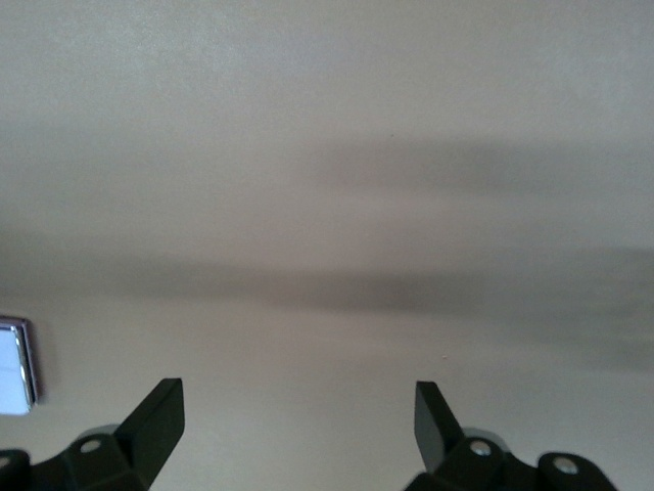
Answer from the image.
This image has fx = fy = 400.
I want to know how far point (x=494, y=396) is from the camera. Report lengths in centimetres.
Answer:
33.0 centimetres.
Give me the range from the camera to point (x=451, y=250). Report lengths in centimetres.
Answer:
28.5 centimetres.
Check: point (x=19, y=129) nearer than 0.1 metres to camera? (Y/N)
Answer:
N.
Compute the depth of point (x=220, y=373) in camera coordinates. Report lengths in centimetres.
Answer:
32.9 centimetres.
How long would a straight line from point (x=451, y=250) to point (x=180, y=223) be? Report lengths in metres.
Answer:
0.196 metres.
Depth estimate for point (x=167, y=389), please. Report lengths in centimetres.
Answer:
13.7 centimetres.
